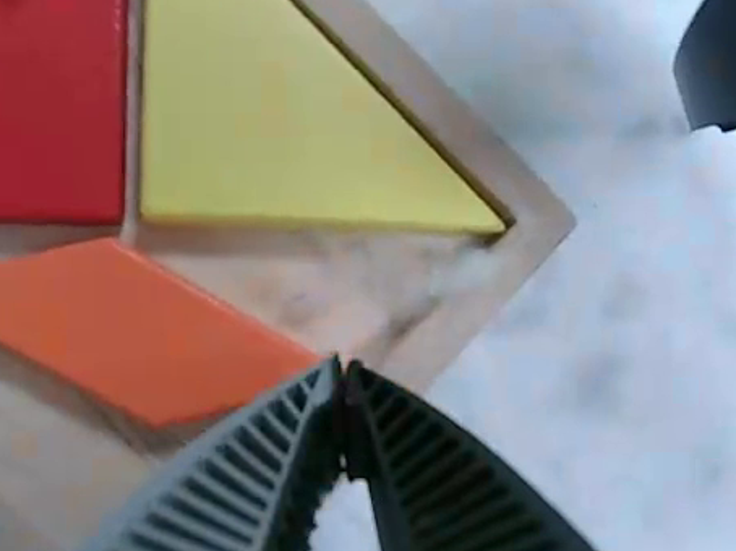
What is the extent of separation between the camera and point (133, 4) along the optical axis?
0.136m

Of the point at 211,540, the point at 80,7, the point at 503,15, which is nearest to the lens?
the point at 211,540

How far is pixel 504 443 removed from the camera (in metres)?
0.145

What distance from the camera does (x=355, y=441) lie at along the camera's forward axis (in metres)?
0.115

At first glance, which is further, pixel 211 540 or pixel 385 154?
pixel 385 154

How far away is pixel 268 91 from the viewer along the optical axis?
0.136 meters

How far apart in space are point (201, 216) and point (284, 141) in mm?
21

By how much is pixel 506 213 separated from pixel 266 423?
2.58 inches

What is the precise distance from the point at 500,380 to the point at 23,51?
0.351ft

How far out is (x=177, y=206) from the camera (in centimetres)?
13.1

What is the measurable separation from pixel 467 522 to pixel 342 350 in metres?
0.054

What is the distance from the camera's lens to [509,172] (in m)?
0.145

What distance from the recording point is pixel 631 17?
15.9 centimetres

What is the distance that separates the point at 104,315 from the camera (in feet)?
0.426

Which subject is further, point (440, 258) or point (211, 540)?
point (440, 258)

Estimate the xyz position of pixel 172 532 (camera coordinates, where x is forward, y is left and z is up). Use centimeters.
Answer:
(8.9, 2.3, -3.0)

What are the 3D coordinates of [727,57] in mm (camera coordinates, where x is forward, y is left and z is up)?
(103, -51, 31)

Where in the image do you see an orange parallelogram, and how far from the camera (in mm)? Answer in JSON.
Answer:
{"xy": [111, 326], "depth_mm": 130}
